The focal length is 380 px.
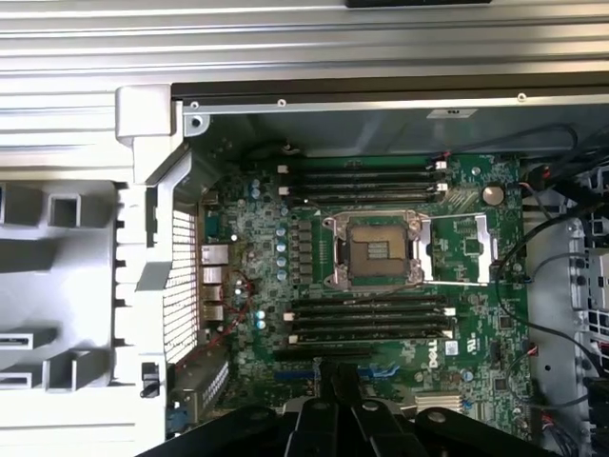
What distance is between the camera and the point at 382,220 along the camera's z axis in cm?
36.2

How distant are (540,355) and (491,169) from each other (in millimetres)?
192

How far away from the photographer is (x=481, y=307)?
0.360 metres

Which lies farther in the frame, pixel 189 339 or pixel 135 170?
pixel 189 339

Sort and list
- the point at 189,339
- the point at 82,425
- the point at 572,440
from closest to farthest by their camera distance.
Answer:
the point at 189,339
the point at 572,440
the point at 82,425

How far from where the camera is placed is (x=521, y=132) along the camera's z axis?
0.986 feet

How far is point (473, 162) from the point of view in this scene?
364 millimetres

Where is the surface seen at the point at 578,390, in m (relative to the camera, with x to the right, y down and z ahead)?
(0.267, 0.154, 0.361)

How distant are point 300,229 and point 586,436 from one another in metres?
0.311

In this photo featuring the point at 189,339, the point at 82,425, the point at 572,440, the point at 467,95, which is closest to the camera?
the point at 467,95

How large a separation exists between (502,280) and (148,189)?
0.325m

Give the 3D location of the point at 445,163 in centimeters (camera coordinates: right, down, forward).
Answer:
(13.3, -6.5, 34.8)

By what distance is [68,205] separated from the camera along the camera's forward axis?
35.2 cm

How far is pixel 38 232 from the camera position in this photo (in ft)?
1.229

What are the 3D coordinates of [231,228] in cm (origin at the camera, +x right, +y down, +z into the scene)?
(-7.0, -0.5, 36.2)

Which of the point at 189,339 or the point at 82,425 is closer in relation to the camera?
the point at 189,339

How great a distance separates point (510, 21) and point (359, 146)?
22.9 cm

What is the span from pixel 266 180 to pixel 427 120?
0.160m

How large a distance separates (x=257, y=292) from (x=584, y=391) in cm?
32.6

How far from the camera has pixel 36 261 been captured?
1.163 ft

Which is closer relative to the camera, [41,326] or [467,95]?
[467,95]

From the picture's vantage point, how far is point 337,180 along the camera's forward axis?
36.2cm

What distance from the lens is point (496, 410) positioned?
35.6cm
